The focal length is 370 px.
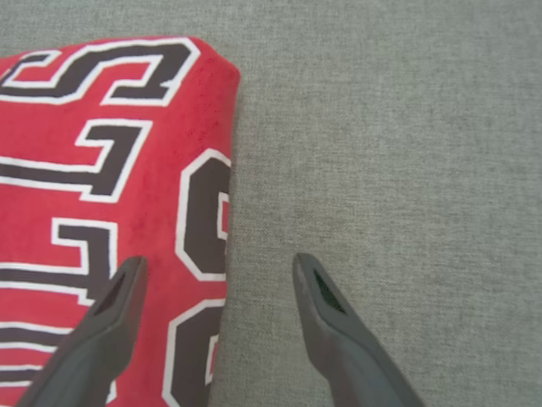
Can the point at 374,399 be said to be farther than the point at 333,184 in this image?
No

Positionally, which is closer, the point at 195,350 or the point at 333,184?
the point at 195,350

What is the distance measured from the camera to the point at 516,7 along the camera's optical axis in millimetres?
171

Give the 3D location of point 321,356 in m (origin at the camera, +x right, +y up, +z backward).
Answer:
(0.012, -0.036, -0.083)

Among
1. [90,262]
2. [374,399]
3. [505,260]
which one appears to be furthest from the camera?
[505,260]

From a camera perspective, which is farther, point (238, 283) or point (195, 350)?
point (238, 283)

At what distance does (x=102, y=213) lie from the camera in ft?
0.353

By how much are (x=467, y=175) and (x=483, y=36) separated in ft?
0.200

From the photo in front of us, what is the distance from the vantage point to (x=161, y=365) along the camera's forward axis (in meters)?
0.107

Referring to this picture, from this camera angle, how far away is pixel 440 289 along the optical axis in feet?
0.445

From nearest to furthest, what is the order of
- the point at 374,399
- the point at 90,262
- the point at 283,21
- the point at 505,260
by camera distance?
1. the point at 374,399
2. the point at 90,262
3. the point at 505,260
4. the point at 283,21

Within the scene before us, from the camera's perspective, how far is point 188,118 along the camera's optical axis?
0.119 meters

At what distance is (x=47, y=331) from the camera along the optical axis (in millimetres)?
100

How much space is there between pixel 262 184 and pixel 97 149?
0.205ft

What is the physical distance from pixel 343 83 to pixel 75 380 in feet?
0.469

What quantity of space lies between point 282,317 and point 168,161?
0.070 metres

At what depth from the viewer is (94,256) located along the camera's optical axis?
10.6 cm

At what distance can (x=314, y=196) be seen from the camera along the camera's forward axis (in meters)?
0.146

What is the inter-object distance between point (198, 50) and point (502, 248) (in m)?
0.127

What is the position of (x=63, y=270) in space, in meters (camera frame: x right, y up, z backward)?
(-0.063, -0.020, -0.104)

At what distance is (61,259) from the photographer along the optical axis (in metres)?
0.105

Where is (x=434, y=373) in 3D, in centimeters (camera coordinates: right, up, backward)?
(5.8, -6.0, -12.9)

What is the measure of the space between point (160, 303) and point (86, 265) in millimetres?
25
